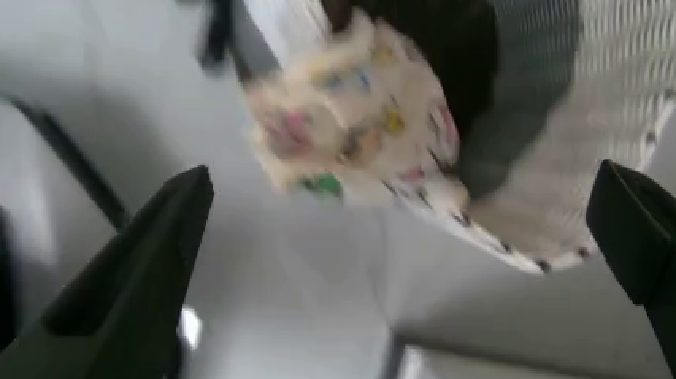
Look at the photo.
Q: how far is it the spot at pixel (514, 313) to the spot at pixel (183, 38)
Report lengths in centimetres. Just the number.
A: 66.7
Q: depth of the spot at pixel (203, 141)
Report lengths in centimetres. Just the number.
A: 74.8
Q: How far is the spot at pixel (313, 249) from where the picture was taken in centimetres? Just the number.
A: 76.6
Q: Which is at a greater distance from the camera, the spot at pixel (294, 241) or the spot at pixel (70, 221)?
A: spot at pixel (294, 241)
